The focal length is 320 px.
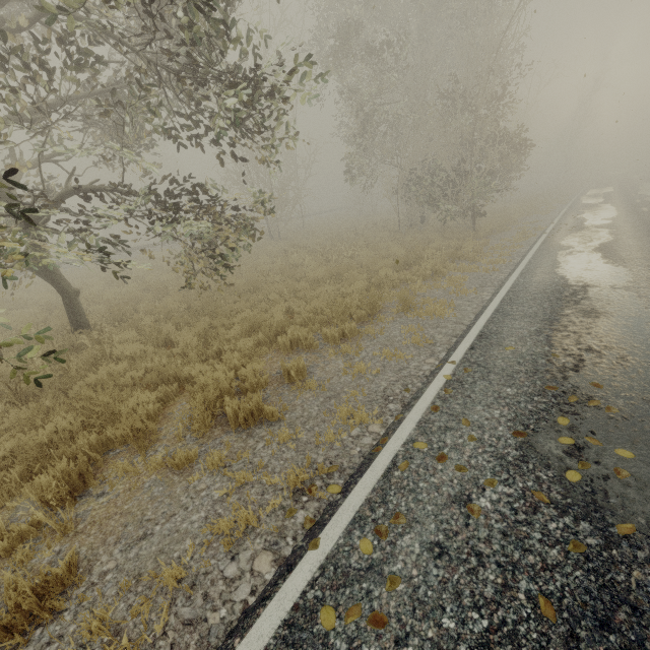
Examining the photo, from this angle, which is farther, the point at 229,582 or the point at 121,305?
the point at 121,305

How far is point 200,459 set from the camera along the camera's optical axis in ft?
13.6

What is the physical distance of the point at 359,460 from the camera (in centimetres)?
377

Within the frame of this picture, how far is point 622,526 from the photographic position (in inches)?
99.7

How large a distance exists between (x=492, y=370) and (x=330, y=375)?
2560 mm

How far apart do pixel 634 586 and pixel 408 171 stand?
63.8 feet

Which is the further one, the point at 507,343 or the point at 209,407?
the point at 507,343

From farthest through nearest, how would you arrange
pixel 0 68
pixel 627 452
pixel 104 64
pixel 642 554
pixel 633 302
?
pixel 633 302
pixel 104 64
pixel 0 68
pixel 627 452
pixel 642 554

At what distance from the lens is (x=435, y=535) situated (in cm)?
270

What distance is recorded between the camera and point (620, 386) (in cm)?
411

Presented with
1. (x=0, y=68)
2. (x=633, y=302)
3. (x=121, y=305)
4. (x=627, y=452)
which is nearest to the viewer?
(x=627, y=452)

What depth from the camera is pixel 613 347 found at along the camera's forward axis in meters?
4.96

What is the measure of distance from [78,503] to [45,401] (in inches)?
117

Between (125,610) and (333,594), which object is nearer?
(333,594)

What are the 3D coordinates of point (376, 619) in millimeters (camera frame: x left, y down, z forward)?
(-350, 2009, 2221)

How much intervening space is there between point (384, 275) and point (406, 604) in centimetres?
856

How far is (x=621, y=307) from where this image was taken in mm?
6262

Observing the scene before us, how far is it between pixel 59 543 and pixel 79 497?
0.60 metres

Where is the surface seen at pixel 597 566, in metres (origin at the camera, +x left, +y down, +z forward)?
(-1.95, 1.73, 2.32)

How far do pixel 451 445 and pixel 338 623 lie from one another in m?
2.03

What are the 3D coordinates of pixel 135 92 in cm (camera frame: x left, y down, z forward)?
(303, -371, 520)

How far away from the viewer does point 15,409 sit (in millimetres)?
5312
